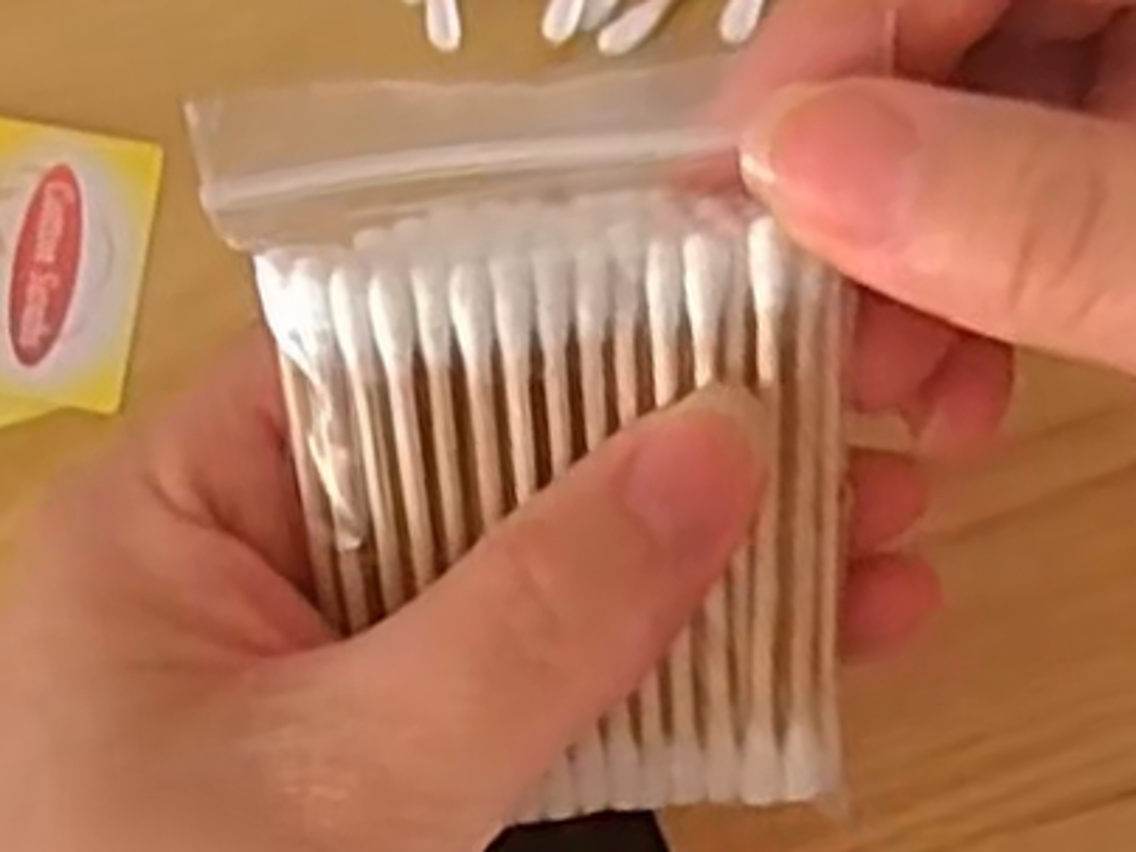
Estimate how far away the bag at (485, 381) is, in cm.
20.5
